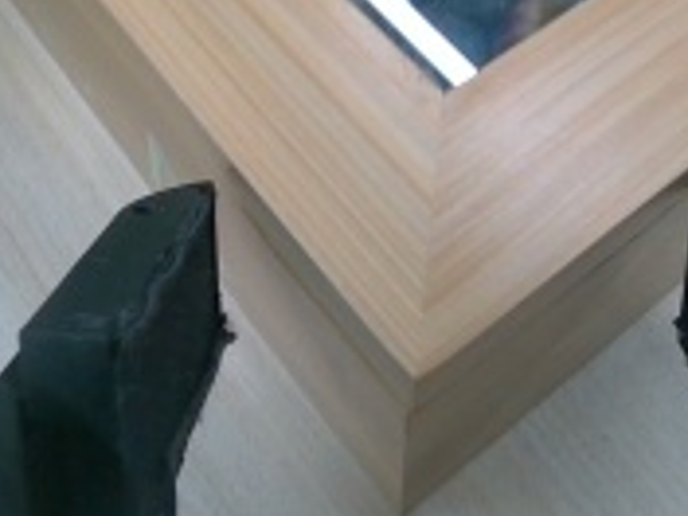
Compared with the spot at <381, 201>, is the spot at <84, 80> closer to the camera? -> no
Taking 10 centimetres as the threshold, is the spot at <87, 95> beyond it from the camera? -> yes
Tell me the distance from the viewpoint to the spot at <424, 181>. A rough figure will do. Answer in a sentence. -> The spot at <424, 181> is at a depth of 9 centimetres.
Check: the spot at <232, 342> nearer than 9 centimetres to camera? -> no
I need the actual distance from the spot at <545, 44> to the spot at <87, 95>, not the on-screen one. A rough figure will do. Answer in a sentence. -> The 3D distance between the spot at <545, 44> and the spot at <87, 95> comes to 12 centimetres.
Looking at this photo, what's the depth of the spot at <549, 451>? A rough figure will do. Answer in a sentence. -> From where the picture was taken, the spot at <549, 451> is about 16 centimetres away.
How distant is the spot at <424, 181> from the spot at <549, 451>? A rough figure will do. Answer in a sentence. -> The spot at <549, 451> and the spot at <424, 181> are 9 centimetres apart.
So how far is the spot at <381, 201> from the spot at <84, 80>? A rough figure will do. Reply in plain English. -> Straight-line distance, the spot at <381, 201> to the spot at <84, 80>: 11 centimetres.
